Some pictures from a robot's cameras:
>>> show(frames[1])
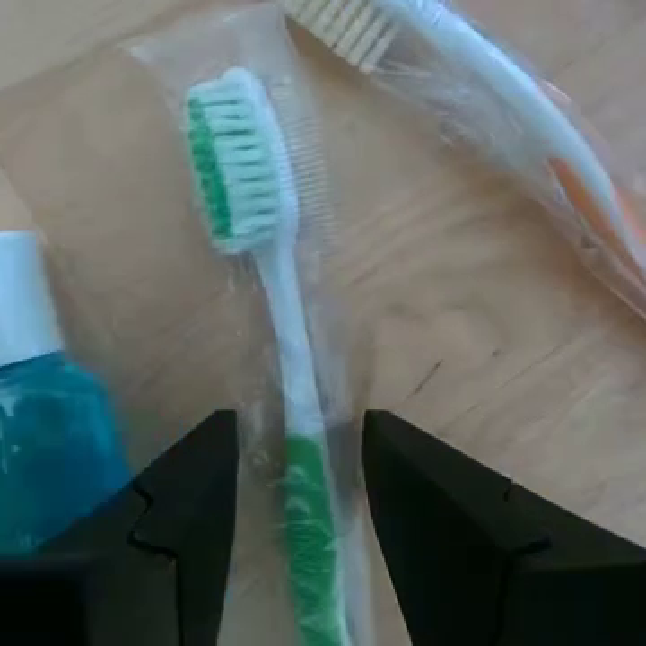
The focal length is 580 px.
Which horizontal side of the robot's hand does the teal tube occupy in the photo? Left
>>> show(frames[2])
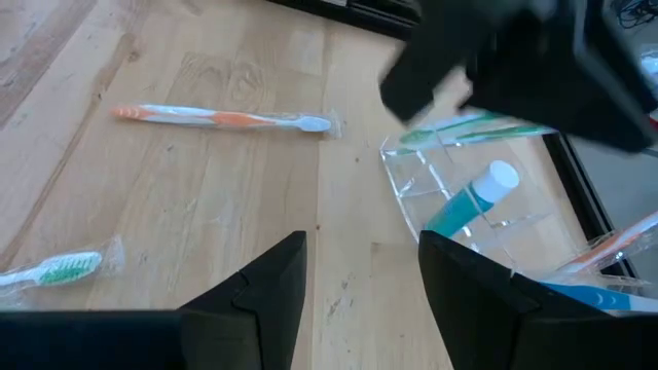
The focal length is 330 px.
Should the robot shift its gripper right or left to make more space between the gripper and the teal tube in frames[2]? Left
